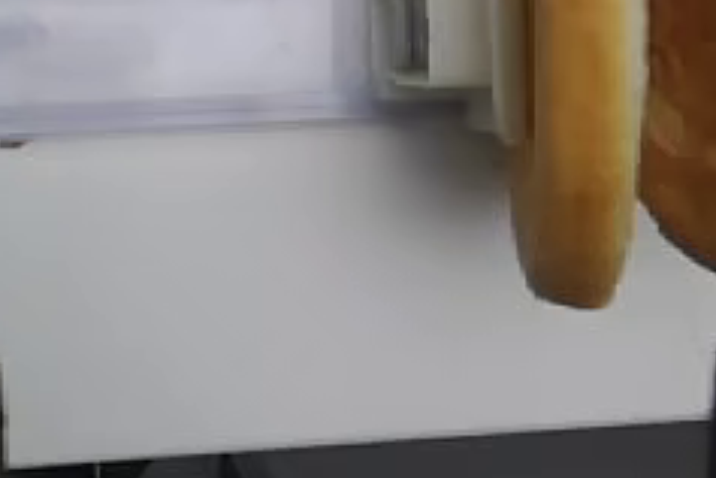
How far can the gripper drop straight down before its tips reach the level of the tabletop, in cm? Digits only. 17.7
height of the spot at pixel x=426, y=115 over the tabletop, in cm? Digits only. 0.0
